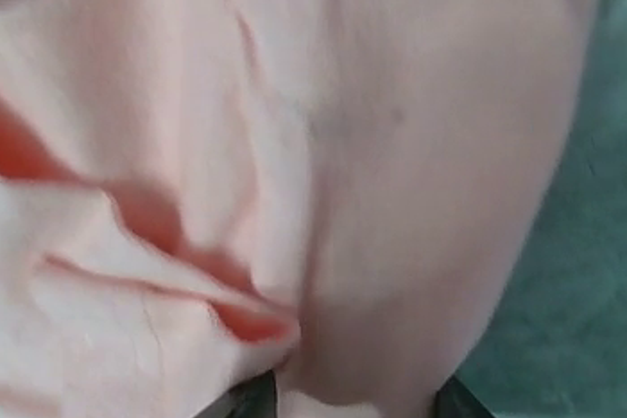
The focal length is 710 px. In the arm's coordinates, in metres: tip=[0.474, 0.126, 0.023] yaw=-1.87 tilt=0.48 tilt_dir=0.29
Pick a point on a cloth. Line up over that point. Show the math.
Cloth: at (144, 142)
Going straight down, the gripper lands at: (350, 388)
Gap right in the image ≈ -0.040 m
Gap up in the image ≈ 0.051 m
Image right, in the arm's axes = (cos(yaw), sin(yaw)) = (cos(-1.87), sin(-1.87)) = (-0.295, -0.956)
Image up, in the arm's axes = (-sin(yaw), cos(yaw)) = (0.956, -0.295)
Move = gap right × image right + gap up × image up = -0.040 × (-0.295, -0.956) + 0.051 × (0.956, -0.295) = (0.061, 0.023) m
Target = tip + move = (0.474, 0.126) + (0.061, 0.023) = (0.535, 0.149) m
Distance to move = √(0.061² + 0.023²) = 0.065 m
Lined up to begin with (within 0.02 m)? 0.065 ≥ 0.02, so no
